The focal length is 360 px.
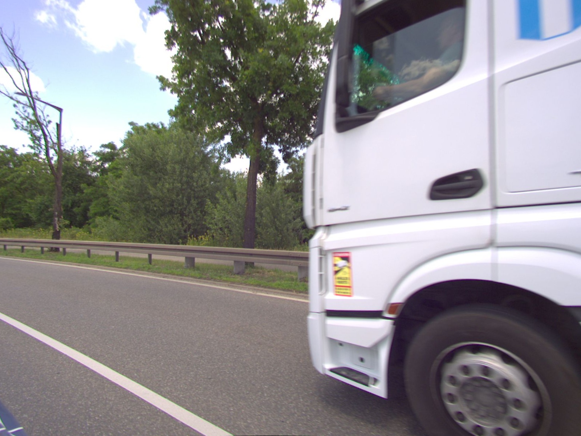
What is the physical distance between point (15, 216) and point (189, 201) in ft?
123

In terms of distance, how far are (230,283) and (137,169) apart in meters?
13.0

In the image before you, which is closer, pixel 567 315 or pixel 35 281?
pixel 567 315

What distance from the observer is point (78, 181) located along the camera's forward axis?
38.4m

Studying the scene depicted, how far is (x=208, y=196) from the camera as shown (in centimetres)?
2115

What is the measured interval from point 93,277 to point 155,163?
989cm

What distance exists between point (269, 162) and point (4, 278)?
9.80 m

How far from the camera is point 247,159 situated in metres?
9.85

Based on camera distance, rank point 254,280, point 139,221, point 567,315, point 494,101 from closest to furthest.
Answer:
point 567,315 < point 494,101 < point 254,280 < point 139,221

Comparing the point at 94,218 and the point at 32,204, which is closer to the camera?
the point at 94,218

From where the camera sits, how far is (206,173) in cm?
2092

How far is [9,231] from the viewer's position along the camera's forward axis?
127 ft

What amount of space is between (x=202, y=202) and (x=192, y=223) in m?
1.39

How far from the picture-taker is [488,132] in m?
2.07

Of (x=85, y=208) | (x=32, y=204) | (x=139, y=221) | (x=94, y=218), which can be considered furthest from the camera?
(x=32, y=204)

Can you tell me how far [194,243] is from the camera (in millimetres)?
20217

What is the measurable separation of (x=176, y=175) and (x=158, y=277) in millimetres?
8717

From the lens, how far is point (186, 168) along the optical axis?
1899cm

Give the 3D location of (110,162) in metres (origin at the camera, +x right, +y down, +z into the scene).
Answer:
(-16.72, -4.96, 32.86)

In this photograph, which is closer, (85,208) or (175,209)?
(175,209)

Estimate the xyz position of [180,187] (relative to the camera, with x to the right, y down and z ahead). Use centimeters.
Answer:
(-588, -158, 1901)

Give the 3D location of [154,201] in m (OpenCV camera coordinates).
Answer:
(-7.01, -0.80, 18.33)

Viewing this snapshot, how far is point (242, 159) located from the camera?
994 centimetres
